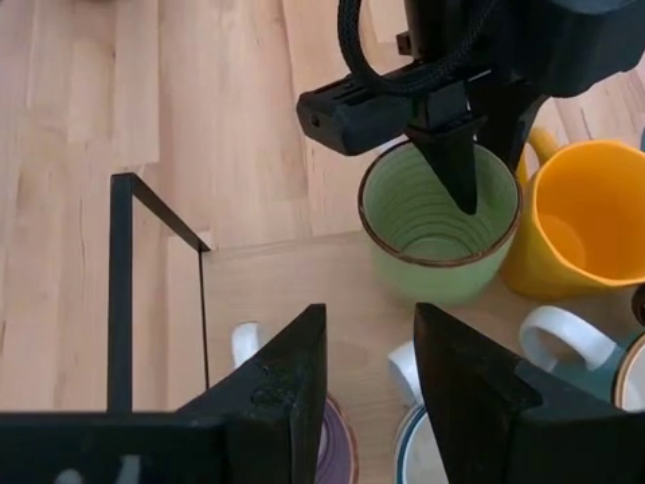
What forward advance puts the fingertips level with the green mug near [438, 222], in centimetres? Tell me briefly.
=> Around 19.4 cm to go.
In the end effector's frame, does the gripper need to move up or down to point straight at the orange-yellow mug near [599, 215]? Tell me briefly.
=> Move down.
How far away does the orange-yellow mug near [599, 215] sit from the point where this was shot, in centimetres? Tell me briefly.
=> It's about 31.0 cm away.
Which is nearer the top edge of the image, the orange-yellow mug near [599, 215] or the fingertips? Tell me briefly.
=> The orange-yellow mug near [599, 215] is nearer the top of the image than the fingertips.
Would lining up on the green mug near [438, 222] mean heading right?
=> Yes.
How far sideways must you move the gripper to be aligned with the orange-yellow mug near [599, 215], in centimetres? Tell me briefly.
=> Around 18.0 cm right.
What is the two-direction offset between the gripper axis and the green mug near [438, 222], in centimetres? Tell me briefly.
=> Shift 6.2 cm right and 3.6 cm down.
